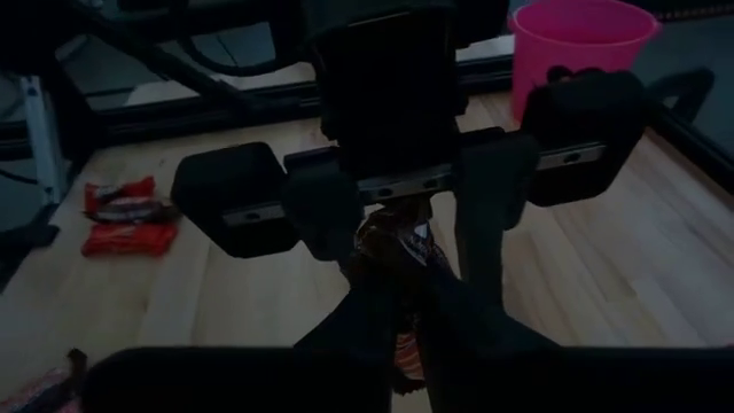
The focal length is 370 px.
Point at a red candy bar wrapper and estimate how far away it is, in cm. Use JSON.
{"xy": [116, 239], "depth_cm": 37.3}
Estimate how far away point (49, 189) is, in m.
0.443
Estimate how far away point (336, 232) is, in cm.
14.8
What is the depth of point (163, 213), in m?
0.396
